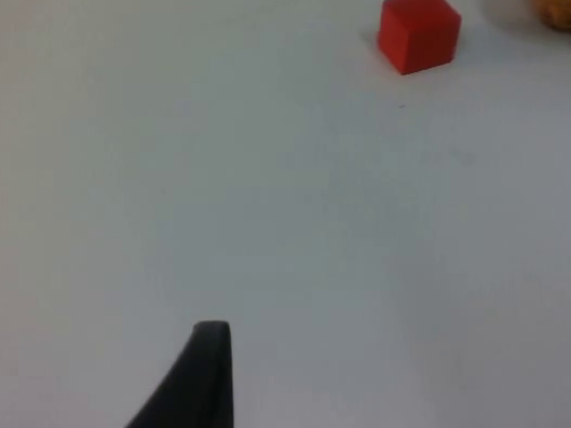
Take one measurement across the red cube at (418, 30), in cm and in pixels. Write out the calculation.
Physical span ~ 7.3 cm
Endpoints: (378, 42), (461, 19)
Span in the image = sqrt((461 - 378)**2 + (42 - 19)**2) = 86 px
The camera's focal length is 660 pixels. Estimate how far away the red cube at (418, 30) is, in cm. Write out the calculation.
Distance from the camera = focal length * physical span / span in the image = 660 * 7.3 / 86 = 56.0 cm
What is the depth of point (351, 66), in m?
0.59
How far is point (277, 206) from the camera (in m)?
0.49
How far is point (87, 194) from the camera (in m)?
0.50
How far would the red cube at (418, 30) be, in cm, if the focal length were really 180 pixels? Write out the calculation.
Distance from the camera = focal length * physical span / span in the image = 180 * 7.3 / 86 = 15.3 cm
